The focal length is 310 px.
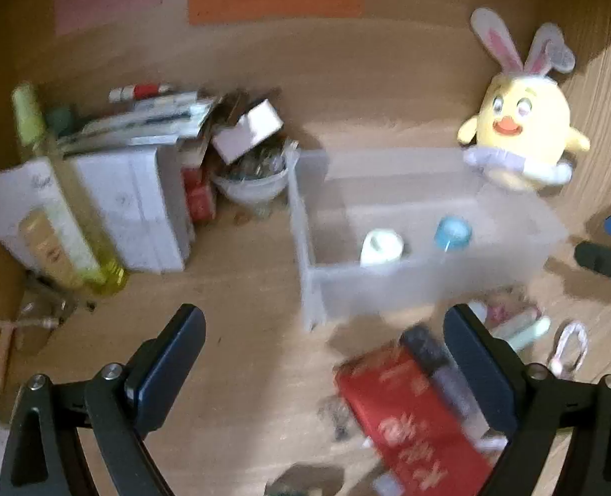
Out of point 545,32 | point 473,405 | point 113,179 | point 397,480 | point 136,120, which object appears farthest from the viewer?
point 545,32

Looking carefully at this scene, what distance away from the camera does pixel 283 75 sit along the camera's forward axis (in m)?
0.333

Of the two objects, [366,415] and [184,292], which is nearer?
[366,415]

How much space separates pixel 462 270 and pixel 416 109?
283mm

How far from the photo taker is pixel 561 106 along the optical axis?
10.57 inches

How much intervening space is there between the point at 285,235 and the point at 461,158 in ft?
0.766

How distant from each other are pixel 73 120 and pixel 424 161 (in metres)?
0.441

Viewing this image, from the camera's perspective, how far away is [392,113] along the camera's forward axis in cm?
39.6

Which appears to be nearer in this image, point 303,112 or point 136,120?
point 136,120

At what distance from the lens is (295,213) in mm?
235

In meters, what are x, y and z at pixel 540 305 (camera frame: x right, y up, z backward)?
(0.241, -0.066, -0.244)

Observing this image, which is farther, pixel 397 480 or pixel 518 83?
pixel 518 83

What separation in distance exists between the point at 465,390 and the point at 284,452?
0.129 metres

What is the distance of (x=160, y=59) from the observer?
0.281m

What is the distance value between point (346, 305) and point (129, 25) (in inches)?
14.97

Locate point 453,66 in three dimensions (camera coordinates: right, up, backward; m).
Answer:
(0.214, 0.263, -0.351)

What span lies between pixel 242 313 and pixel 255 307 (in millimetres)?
13

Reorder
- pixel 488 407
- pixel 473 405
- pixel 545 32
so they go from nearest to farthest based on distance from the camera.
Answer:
pixel 488 407, pixel 473 405, pixel 545 32

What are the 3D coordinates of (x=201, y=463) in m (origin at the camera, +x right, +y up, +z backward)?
(-0.076, -0.155, -0.169)

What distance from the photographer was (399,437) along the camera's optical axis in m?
0.160

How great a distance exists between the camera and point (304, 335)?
247 mm

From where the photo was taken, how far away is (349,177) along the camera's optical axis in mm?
330

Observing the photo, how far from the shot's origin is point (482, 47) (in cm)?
32.9
